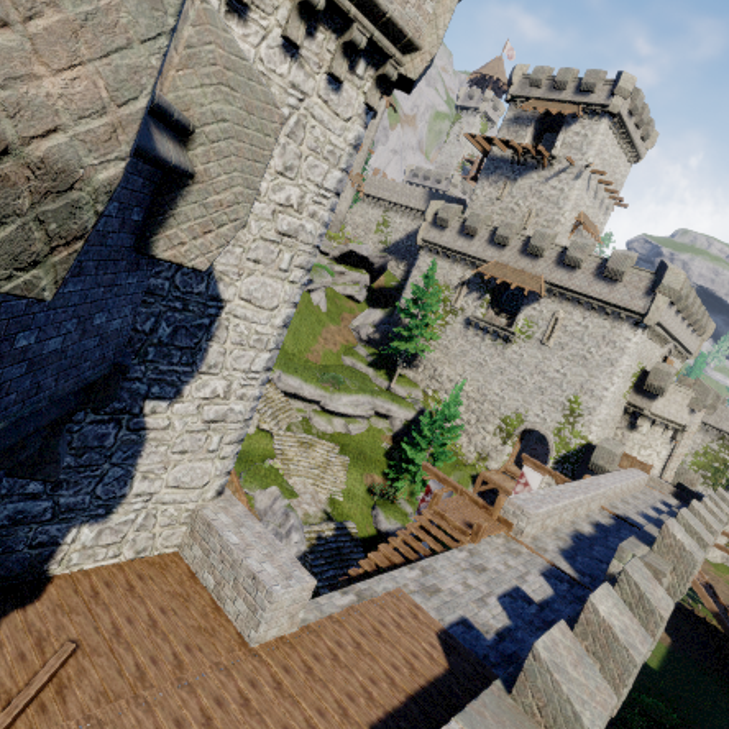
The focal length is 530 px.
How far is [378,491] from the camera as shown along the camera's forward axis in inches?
1297

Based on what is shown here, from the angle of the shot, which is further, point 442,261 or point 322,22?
point 442,261

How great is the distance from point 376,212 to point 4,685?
212 ft

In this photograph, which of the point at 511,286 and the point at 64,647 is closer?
the point at 64,647

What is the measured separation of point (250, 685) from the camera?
8.32m

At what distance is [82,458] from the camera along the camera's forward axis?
8345 mm

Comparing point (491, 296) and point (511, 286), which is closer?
point (511, 286)

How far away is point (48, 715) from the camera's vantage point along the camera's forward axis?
22.5ft

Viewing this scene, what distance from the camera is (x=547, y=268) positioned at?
38.0 meters

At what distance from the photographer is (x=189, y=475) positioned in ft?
32.7

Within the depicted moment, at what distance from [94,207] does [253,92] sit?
333 centimetres

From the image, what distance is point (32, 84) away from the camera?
71.4 inches

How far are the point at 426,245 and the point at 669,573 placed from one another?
3406 centimetres

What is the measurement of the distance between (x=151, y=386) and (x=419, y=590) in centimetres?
778

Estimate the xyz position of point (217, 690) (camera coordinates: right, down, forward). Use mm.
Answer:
(-2071, 4603, 8033)

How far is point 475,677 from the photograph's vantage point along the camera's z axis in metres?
10.4

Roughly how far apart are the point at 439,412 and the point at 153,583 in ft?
84.4

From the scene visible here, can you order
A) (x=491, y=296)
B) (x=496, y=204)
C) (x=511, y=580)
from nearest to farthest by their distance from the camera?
1. (x=511, y=580)
2. (x=491, y=296)
3. (x=496, y=204)

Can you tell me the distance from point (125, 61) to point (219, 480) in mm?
9428

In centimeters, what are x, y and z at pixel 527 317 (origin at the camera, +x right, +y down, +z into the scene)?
(1242, -367, 3902)

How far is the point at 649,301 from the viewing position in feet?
110

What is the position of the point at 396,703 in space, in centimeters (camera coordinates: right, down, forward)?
(55, 547, 905)

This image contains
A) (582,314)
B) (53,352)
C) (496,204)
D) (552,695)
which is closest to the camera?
(53,352)
